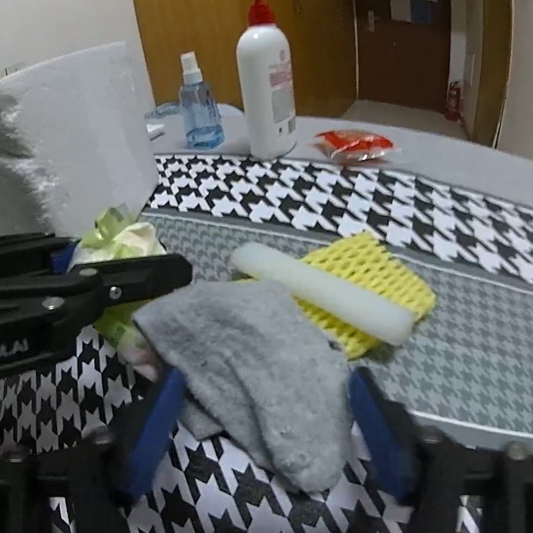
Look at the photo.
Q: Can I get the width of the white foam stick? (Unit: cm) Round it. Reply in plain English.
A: Side to side, the width of the white foam stick is about 2 centimeters.
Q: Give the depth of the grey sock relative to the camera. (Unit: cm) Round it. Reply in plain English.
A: The z-distance from the camera to the grey sock is 11 centimeters.
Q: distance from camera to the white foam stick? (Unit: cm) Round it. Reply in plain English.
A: From the lens, the white foam stick is about 16 centimeters away.
